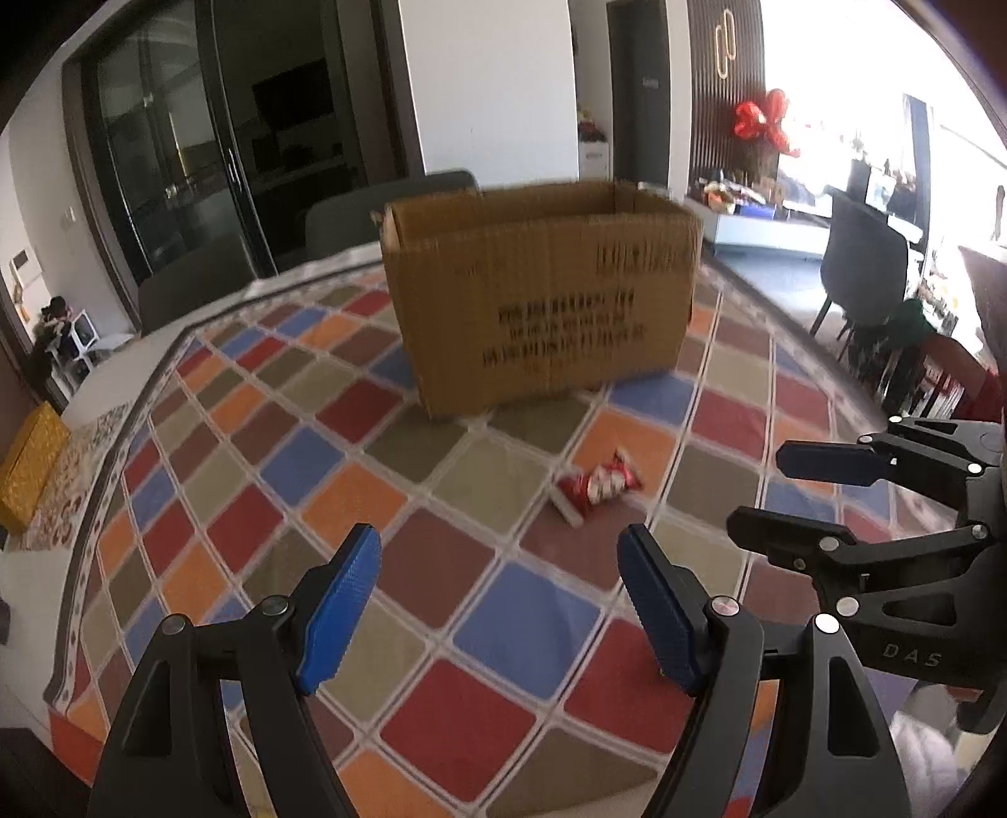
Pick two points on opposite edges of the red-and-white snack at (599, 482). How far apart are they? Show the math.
Real span ≈ 6.0 cm
Endpoints: (557, 509), (632, 463)
Span in pixels = √((632 − 557)² + (509 − 463)²) = 88 px
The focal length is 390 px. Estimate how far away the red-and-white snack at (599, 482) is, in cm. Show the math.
Depth = focal length × real span ÷ span in pixels = 390 × 6.0 ÷ 88 = 26.6 cm
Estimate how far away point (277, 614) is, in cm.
6.8
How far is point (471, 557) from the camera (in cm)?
23.8
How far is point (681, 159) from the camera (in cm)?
192.8
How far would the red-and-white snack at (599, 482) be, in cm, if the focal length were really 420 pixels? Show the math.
Depth = focal length × real span ÷ span in pixels = 420 × 6.0 ÷ 88 = 28.6 cm
